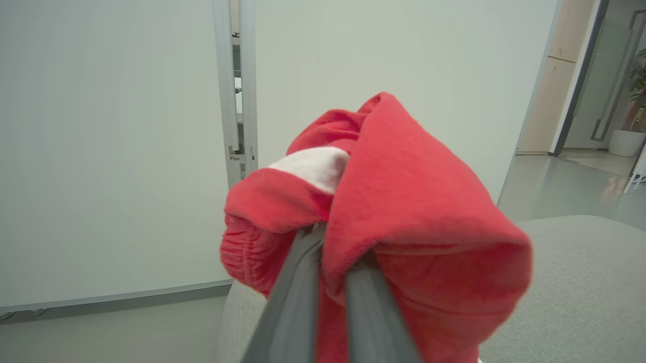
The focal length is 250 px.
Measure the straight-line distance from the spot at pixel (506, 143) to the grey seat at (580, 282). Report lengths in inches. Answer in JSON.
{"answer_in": 26.3}
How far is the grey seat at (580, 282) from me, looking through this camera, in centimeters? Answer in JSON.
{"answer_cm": 41.2}
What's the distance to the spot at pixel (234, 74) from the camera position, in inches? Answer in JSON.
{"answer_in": 23.7}
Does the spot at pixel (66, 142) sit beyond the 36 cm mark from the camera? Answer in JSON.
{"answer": true}
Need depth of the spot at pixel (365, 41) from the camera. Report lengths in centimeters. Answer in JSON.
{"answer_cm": 65.7}
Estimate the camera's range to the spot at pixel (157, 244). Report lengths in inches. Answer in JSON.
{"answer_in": 27.1}
